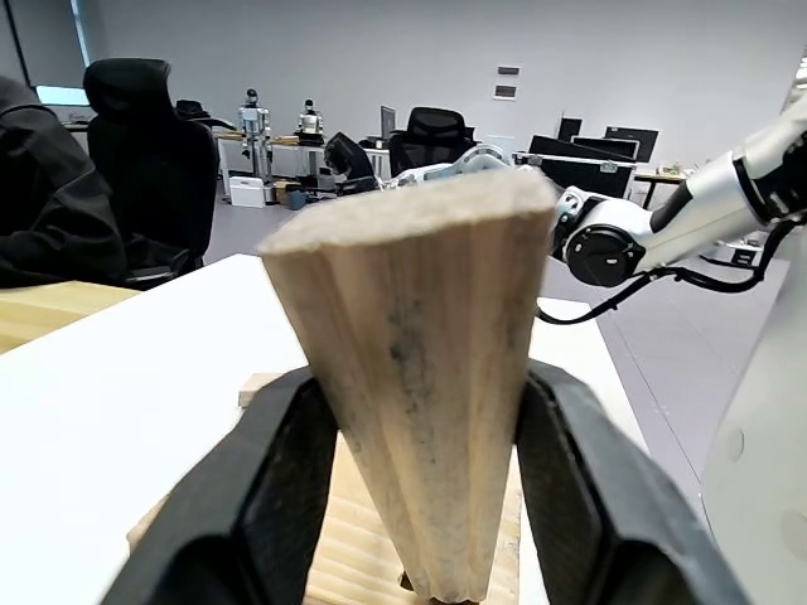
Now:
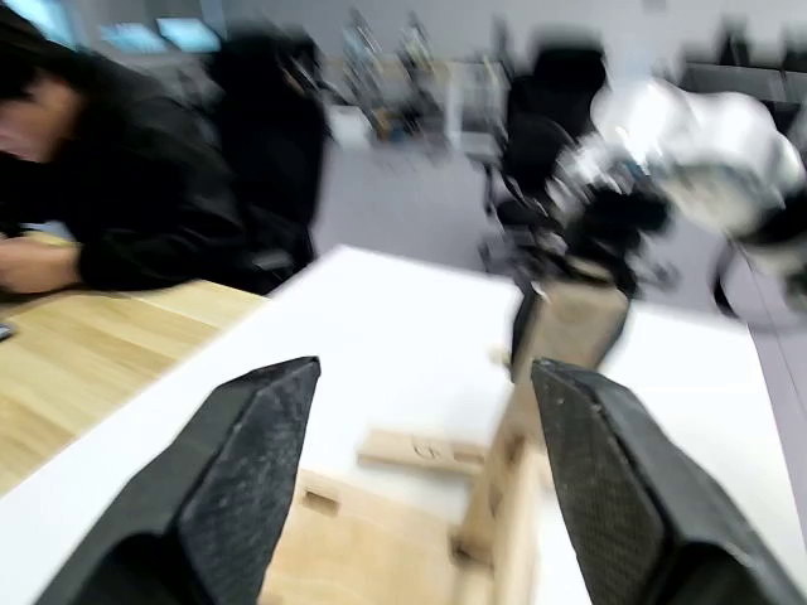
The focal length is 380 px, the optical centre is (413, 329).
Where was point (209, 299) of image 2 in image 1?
[76, 293]
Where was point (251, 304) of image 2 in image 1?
[120, 295]
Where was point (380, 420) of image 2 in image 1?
[265, 367]
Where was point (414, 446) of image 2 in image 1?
hidden
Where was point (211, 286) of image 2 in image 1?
[80, 285]
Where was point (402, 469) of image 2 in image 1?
hidden
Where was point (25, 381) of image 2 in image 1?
out of view
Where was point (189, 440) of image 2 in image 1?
on the gripper
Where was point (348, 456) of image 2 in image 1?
[229, 396]
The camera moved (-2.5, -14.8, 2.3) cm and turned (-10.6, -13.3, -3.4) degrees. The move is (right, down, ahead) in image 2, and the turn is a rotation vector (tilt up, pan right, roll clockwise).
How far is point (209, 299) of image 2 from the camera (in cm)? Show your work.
Match in image 1: (76, 293)
Lens distortion: small
With the camera's turn undone = (76, 293) rotated by (10.6, 13.3, 3.4) degrees = (204, 216)
Disparity in y = 216 - 299 = -83 px
Pixels from centre = 216 - 329 = -113 px
Depth = (focal length * move down - pixels from centre * move ahead) / disparity = (380 * (-14.8) - (-113) * 2.3) / (-83) = (-5624 - (-259.9)) / (-83) = -5364.1 / (-83) = 64.6 cm
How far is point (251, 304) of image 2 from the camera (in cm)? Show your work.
Match in image 1: (120, 295)
Lens distortion: small
With the camera's turn undone = (120, 295) rotated by (10.6, 13.3, 3.4) degrees = (238, 218)
Disparity in y = 218 - 304 = -86 px
Pixels from centre = 218 - 329 = -111 px
Depth = (focal length * move down - pixels from centre * move ahead) / disparity = (380 * (-14.8) - (-111) * 2.3) / (-86) = (-5624 - (-255.3)) / (-86) = -5368.7 / (-86) = 62.4 cm
